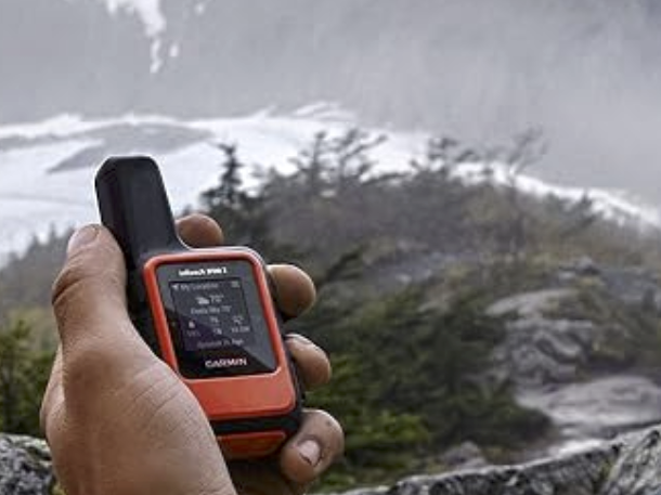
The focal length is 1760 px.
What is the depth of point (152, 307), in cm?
51.7
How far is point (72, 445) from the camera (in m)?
0.480
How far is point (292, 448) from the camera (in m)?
0.510
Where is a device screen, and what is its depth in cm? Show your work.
Position in the image: (216, 320)
Edges: (185, 266), (248, 373)
Apparent span = sqrt((248 - 185)^2 + (373 - 266)^2) = 124 px
True span: about 3.7 cm
Distance = focal length * true span / apparent span = 1760 * 3.7 / 124 = 52.5 cm
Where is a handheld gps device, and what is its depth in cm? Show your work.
Position in the image: (203, 314)
Edges: (111, 158), (282, 443)
Apparent span = sqrt((282 - 111)^2 + (443 - 158)^2) = 332 px
True span: about 9.9 cm
Distance = focal length * true span / apparent span = 1760 * 9.9 / 332 = 52.5 cm
